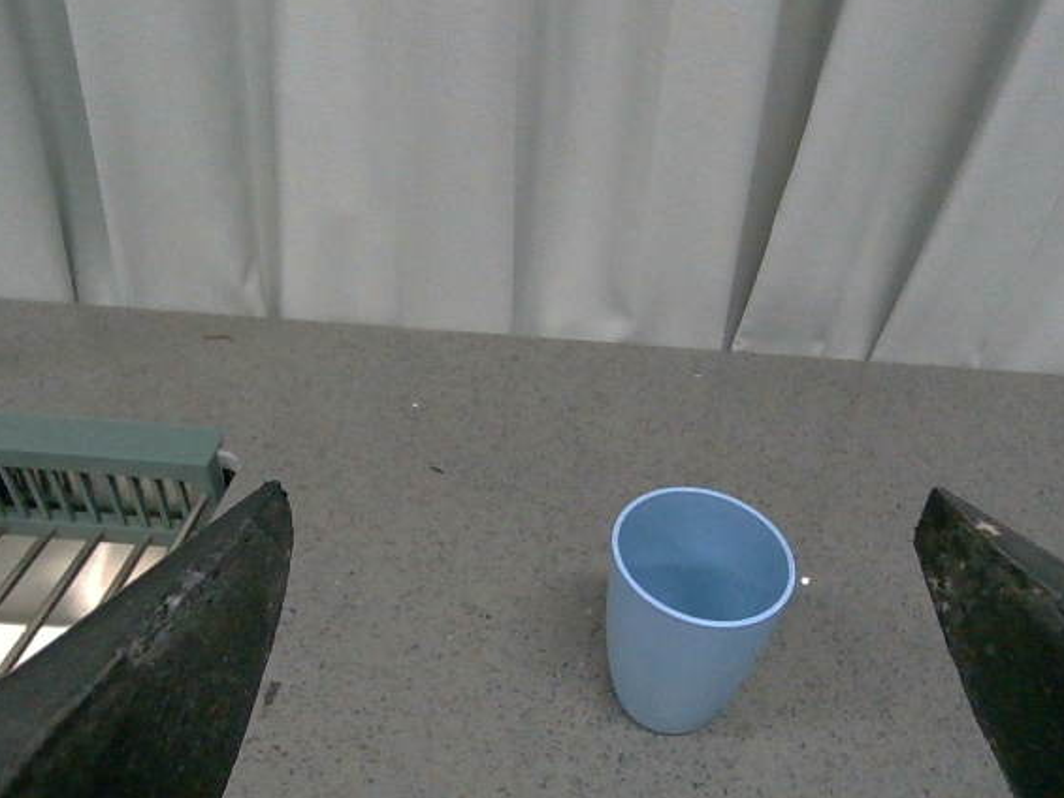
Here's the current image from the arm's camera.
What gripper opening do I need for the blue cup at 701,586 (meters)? It's about 0.074 meters across.
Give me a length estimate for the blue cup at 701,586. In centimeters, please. It's 11.4 centimeters long.
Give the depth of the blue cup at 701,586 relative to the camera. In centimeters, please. Looks like 37.2 centimeters.
